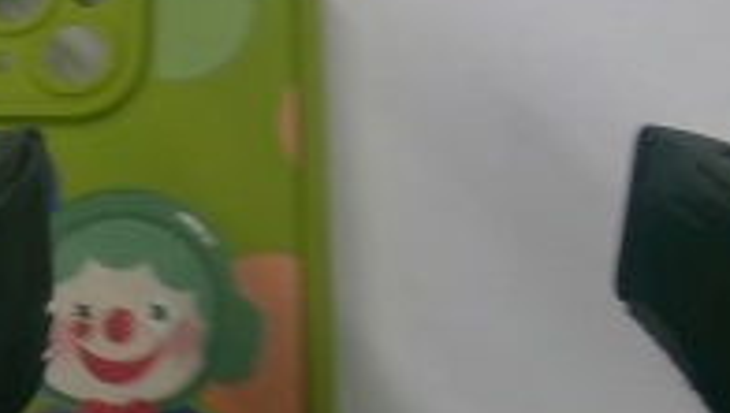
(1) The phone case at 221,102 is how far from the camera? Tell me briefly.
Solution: 6.1 inches from the camera.
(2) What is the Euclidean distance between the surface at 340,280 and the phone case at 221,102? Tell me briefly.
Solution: Estimated: 1.6 inches.
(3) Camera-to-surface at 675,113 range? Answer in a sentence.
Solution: Its depth is about 7.2 inches.
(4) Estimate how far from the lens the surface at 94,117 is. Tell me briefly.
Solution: Roughly 5.8 inches.
